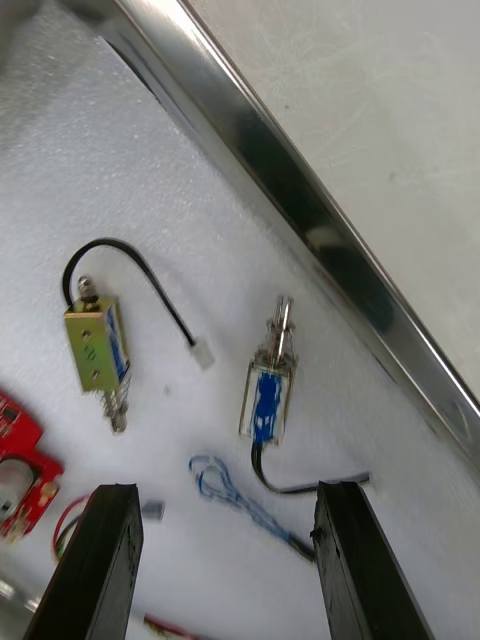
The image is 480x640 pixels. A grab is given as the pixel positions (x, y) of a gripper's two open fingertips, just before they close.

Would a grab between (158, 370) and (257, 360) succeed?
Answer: No

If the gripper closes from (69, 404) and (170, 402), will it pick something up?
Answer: Yes

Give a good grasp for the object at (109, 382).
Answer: [[65, 364], [160, 363]]

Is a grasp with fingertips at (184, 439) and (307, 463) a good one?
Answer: No

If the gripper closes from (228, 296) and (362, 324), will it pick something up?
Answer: No

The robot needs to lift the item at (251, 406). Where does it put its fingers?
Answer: [[213, 384], [317, 404]]

